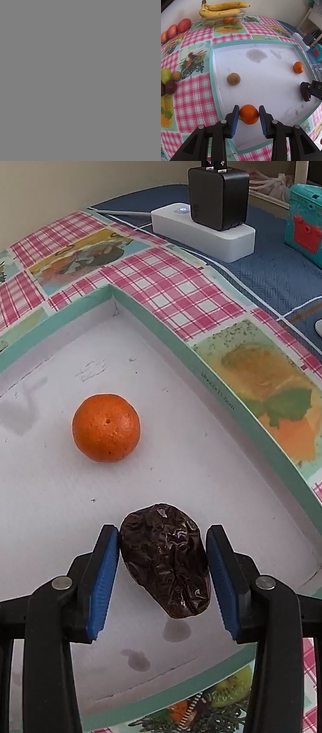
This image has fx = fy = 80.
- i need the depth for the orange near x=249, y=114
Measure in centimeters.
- Roughly 10 centimetres
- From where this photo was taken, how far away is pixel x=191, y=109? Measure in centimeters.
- Roughly 13 centimetres
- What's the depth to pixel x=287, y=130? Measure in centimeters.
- Roughly 6 centimetres
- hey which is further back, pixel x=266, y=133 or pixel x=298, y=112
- Pixel x=298, y=112
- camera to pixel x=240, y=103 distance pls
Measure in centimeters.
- Roughly 14 centimetres
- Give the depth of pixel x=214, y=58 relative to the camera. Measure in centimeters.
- Roughly 17 centimetres
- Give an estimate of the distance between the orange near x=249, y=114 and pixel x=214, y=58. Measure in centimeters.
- Roughly 14 centimetres
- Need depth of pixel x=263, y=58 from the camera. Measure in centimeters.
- Roughly 19 centimetres
